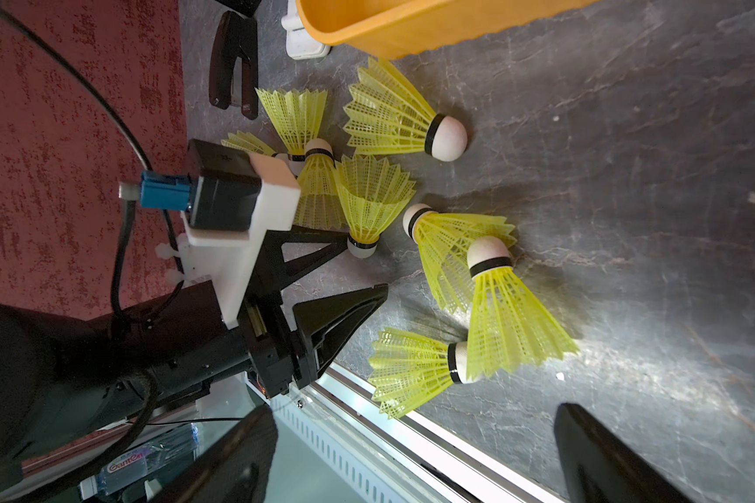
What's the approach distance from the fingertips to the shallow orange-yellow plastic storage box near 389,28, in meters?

Around 0.141 meters

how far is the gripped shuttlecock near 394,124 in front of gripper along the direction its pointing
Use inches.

Around 5.9 inches

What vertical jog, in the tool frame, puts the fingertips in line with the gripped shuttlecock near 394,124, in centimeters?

Up by 7.4 centimeters

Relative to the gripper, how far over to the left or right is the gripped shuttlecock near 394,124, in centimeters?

Left by 1.5 centimeters

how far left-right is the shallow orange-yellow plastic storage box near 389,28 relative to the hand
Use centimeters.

Left by 1.6 centimeters

